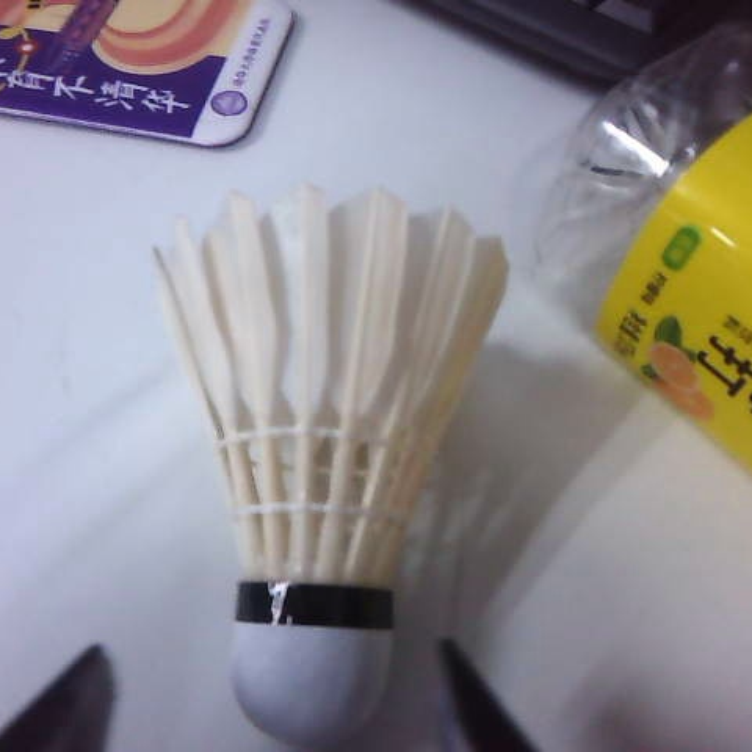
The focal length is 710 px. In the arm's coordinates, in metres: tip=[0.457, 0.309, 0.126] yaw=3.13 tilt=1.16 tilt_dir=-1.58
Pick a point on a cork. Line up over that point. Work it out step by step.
Cork: at (304, 679)
Going straight down, the gripper lands at: (288, 677)
Error right in the image ≈ 0.002 m
Error up in the image ≈ 0.000 m
Image right, in the arm's axes = (cos(yaw), sin(yaw)) = (cos(3.13), sin(3.13)) = (-1.000, 0.012)
Image up, in the arm's axes = (-sin(yaw), cos(yaw)) = (-0.012, -1.000)
Move = error right * image right + error up * image up = 0.002 * (-1.000, 0.012) + 0.000 * (-0.012, -1.000) = (-0.002, 0.000) m
Goal = tip + move = (0.457, 0.309) + (-0.002, 0.000) = (0.455, 0.309) m
Length of the move = sqrt((-0.002)^2 + 0.000^2) = 0.002 m
Lined up already (within 0.02 m)? 0.002 < 0.02, so yes
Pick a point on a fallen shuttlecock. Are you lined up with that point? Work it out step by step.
Fallen shuttlecock: at (315, 519)
Going straight down, the gripper lands at: (288, 677)
Error right in the image ≈ 0.003 m
Error up in the image ≈ 0.022 m
Image right, in the arm's axes = (cos(yaw), sin(yaw)) = (cos(3.13), sin(3.13)) = (-1.000, 0.012)
Image up, in the arm's axes = (-sin(yaw), cos(yaw)) = (-0.012, -1.000)
Move = error right * image right + error up * image up = 0.003 * (-1.000, 0.012) + 0.022 * (-0.012, -1.000) = (-0.003, -0.022) m
Goal = tip + move = (0.457, 0.309) + (-0.003, -0.022) = (0.454, 0.287) m
Length of the move = sqrt((-0.003)^2 + (-0.022)^2) = 0.022 m
Lined up (within 0.02 m)? 0.022 >= 0.02, so no
